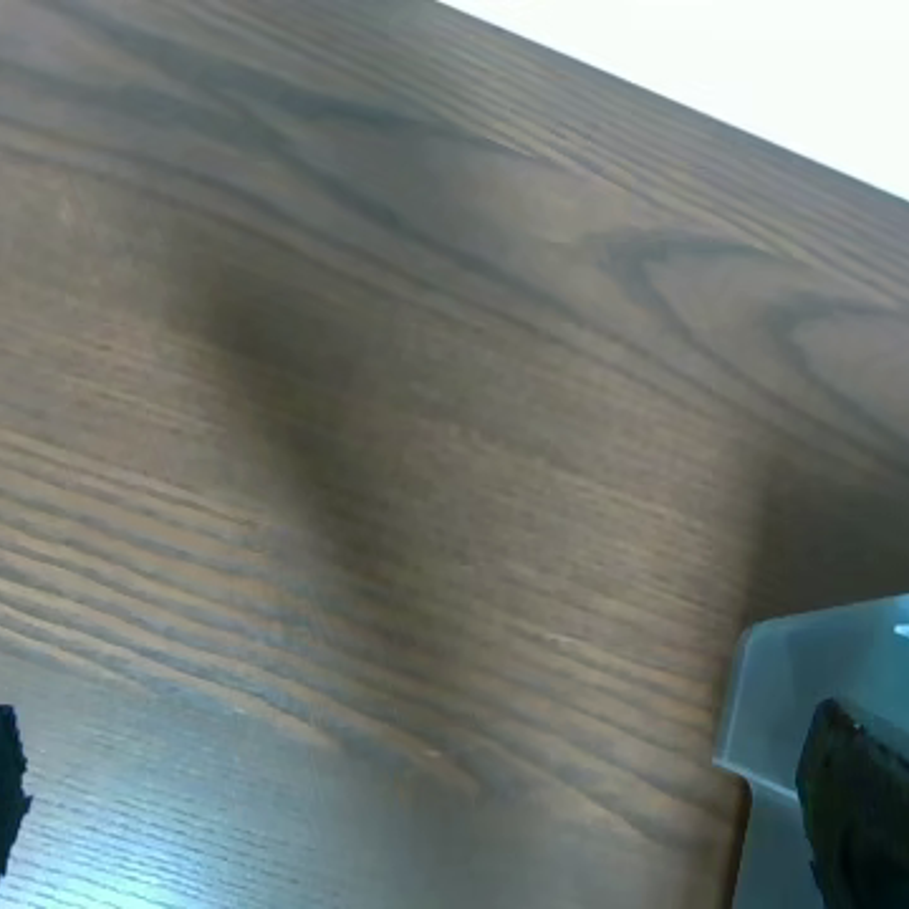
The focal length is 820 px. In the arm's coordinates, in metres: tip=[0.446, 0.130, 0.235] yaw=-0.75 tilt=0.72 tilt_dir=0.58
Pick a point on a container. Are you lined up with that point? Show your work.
Container: at (885, 652)
Where the gripper would land if lowered straight down: (261, 683)
Offset right in the image ≈ 0.194 m
Offset up in the image ≈ 0.013 m
Image right, in the arm's axes = (cos(yaw), sin(yaw)) = (cos(-0.75), sin(-0.75)) = (0.732, -0.682)
Image up, in the arm's axes = (-sin(yaw), cos(yaw)) = (0.682, 0.732)
Move = offset right × image right + offset up × image up = 0.194 × (0.732, -0.682) + 0.013 × (0.682, 0.732) = (0.151, -0.123) m
Target = tip + move = (0.446, 0.130) + (0.151, -0.123) = (0.597, 0.007) m
Length of the move = √(0.151² + (-0.123)²) = 0.195 m
Lined up (within 0.02 m)? 0.195 ≥ 0.02, so no
